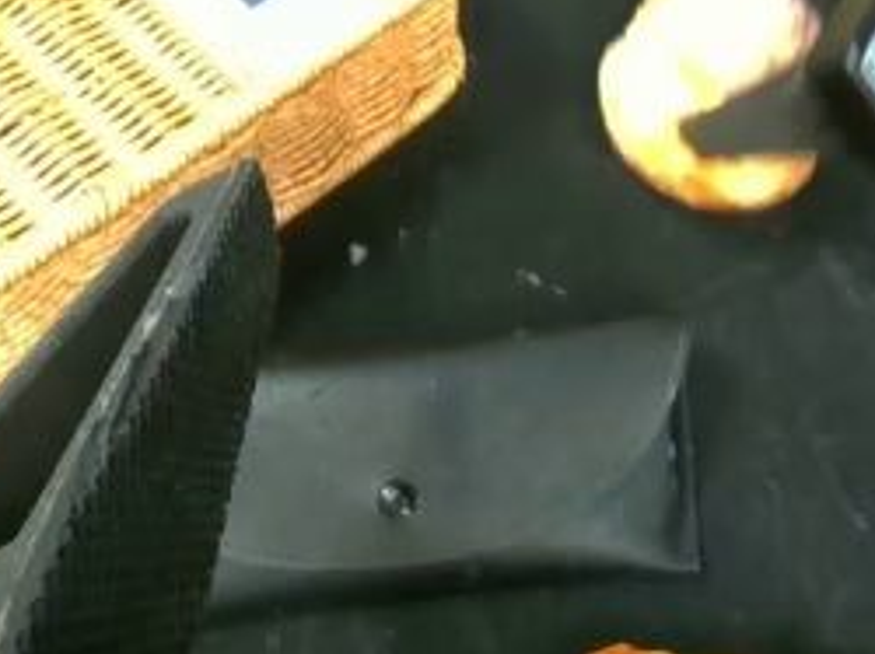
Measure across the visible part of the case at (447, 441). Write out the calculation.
Real size: about 6.0 cm
Opposite edges: (439, 352), (461, 581)
Apparent size = sqrt((461 - 439)^2 + (581 - 352)^2) = 230 px
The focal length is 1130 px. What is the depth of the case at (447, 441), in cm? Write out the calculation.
Depth = focal length * real size / apparent size = 1130 * 6.0 / 230 = 29.5 cm
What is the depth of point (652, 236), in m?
0.38
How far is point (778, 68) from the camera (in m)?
0.32
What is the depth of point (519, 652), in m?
0.30
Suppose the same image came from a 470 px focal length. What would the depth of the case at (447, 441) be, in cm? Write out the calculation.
Depth = focal length * real size / apparent size = 470 * 6.0 / 230 = 12.3 cm
